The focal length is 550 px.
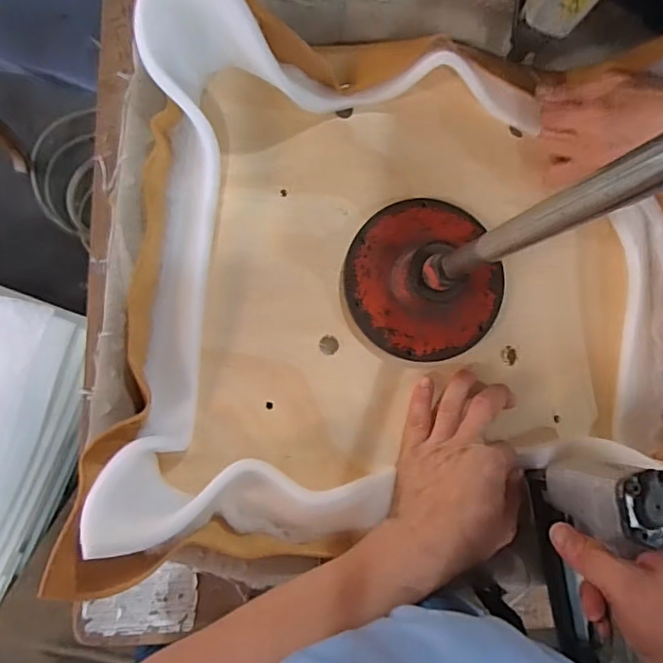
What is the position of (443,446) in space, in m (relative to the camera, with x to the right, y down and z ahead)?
(0.094, 0.096, 0.457)

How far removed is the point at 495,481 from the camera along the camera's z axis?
1.414 feet

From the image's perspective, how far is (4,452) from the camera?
1064 mm

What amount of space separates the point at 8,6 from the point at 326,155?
0.663 m

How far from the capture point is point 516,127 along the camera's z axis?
0.510 meters

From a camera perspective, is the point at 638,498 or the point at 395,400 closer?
the point at 638,498

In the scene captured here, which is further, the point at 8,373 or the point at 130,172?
the point at 8,373

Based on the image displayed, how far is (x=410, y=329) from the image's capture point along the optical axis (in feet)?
1.589

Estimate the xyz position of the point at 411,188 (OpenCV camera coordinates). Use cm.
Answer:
(7.5, -13.3, 50.7)

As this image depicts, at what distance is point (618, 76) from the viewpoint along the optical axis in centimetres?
46.6

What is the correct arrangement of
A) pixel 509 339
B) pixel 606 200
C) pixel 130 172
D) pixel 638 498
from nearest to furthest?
pixel 606 200 < pixel 638 498 < pixel 130 172 < pixel 509 339

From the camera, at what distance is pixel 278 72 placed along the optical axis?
1.466ft

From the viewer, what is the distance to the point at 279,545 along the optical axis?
1.446 feet

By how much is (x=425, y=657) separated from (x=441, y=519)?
132mm

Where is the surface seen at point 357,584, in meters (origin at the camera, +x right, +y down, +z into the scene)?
(0.018, 0.176, 0.382)

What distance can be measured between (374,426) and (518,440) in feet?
0.442

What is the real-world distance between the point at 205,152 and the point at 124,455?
25.2cm

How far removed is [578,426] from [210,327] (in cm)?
35.6

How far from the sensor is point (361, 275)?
1.595 feet

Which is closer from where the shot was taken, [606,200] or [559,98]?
[606,200]

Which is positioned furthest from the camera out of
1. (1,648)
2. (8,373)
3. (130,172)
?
(1,648)

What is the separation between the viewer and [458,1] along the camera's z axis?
0.492 meters

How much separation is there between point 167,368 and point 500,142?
37.1 cm
